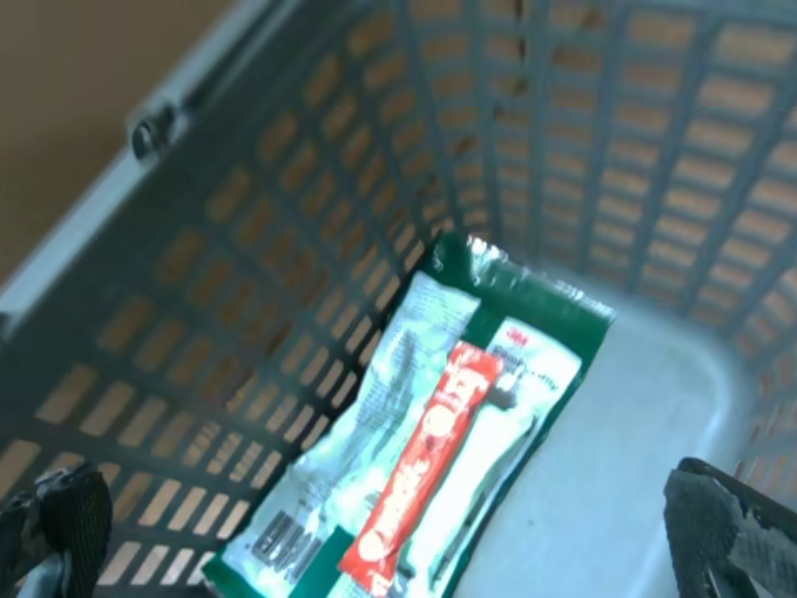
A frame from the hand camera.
Query: Which half of the photo, left or right, would you crop off to get rid of the part of the basket located at <668, 142>?
Options: left | right
Result: right
Query: Of the right or left border of the picture, which does the basket located at <668, 142> sit away from?
Options: left | right
Result: left
